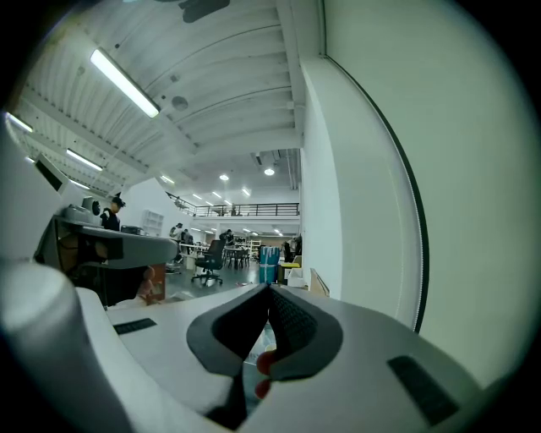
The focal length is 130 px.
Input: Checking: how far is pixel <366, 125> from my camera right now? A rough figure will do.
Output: Measured from the camera, pixel <366, 125> is 32cm away.
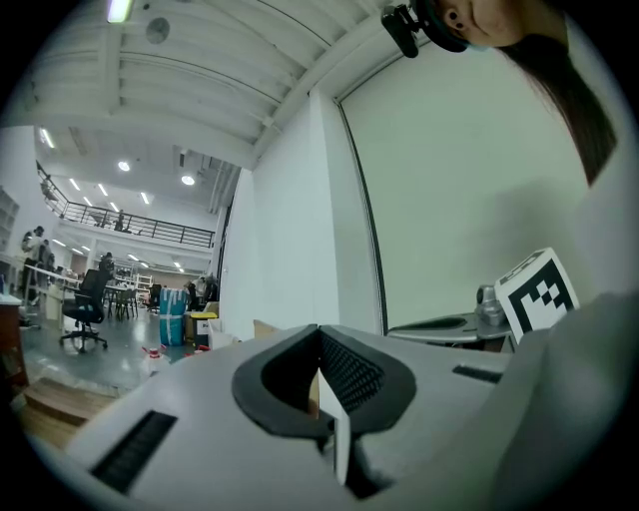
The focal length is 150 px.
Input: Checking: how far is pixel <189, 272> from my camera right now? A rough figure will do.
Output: Measured from the camera, pixel <189, 272> is 476cm away.
